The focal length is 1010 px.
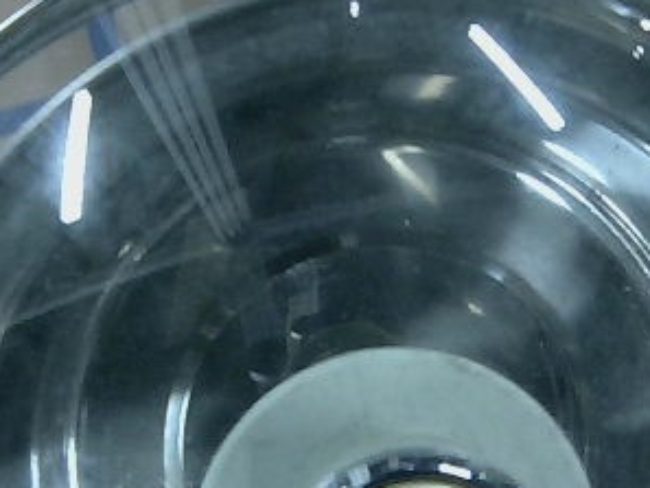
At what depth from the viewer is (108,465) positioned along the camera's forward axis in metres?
0.216

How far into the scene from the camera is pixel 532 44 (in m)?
0.204

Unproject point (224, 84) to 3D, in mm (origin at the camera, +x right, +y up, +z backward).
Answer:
(-21, 33, -208)

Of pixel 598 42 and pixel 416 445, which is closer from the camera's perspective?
pixel 416 445

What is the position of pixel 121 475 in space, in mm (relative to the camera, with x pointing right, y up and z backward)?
(-43, -49, -216)

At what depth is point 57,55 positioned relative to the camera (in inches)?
8.27

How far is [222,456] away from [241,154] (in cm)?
6.4

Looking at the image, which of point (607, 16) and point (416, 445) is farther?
point (607, 16)

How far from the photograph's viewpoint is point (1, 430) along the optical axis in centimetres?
21.3

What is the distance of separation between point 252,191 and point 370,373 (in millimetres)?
52

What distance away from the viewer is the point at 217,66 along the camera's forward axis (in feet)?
0.680

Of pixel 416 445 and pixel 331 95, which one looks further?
pixel 331 95

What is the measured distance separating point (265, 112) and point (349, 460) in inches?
2.95

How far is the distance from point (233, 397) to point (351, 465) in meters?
0.061

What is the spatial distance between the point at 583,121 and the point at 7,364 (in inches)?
5.12

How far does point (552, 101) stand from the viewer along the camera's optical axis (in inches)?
8.20

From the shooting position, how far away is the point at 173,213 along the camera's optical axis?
214 millimetres

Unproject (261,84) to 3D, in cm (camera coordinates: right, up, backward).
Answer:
(-1.3, 3.3, -20.9)

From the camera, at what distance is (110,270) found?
0.705ft

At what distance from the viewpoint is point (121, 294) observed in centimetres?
21.6
